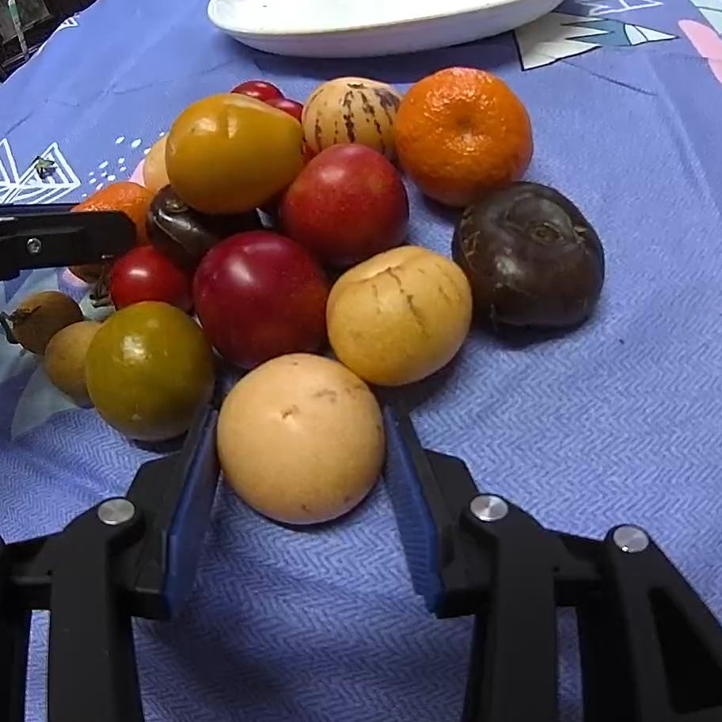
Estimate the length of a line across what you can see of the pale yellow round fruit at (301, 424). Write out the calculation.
Real size ≈ 4.1 cm
Edge pixels: (301, 353), (301, 526)
Apparent size = 526 - 353 = 173 px
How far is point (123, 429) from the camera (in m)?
0.128
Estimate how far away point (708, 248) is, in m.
0.119
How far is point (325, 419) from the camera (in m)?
0.103
